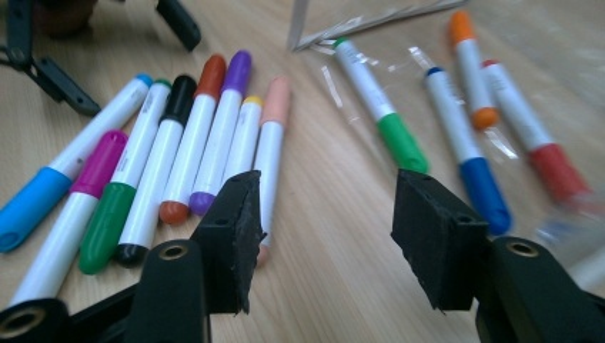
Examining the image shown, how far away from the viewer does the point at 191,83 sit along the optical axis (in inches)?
8.52

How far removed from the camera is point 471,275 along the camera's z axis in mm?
73

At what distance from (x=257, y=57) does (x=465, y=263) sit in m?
0.229

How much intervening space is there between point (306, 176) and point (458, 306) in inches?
5.05

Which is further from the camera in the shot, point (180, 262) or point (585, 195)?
point (585, 195)

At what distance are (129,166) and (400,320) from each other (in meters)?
0.167

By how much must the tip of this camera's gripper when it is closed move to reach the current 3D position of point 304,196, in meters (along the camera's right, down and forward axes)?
(-0.007, 0.008, 0.075)

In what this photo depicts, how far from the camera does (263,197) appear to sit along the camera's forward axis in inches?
6.71

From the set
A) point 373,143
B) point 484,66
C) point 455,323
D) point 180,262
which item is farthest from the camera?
point 484,66

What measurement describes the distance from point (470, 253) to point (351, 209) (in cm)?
11.4

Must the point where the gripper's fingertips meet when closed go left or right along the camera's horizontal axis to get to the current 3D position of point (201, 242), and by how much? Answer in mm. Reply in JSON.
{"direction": "left", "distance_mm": 32}

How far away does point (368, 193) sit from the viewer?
191 millimetres

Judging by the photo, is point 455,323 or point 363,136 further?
point 363,136

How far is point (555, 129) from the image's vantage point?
228 millimetres

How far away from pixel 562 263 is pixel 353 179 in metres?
0.125

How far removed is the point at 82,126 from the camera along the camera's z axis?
0.680 feet

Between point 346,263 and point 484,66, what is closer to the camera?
point 346,263

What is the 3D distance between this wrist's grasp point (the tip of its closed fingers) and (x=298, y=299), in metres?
0.073

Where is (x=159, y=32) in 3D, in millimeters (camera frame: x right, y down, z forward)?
(-124, -121, 268)

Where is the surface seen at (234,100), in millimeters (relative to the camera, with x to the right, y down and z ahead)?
(-45, -47, 207)

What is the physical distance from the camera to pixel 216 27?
275mm

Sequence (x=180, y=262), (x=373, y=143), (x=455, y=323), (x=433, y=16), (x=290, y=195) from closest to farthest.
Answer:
(x=180, y=262), (x=455, y=323), (x=290, y=195), (x=373, y=143), (x=433, y=16)

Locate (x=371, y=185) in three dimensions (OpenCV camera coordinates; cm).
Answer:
(4.4, 0.8, 19.4)

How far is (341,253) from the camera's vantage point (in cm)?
17.0

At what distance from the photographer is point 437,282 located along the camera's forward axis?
0.076m

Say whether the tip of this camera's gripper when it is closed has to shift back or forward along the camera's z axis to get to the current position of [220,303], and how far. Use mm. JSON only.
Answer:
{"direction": "back", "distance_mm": 38}

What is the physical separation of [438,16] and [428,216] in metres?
0.292
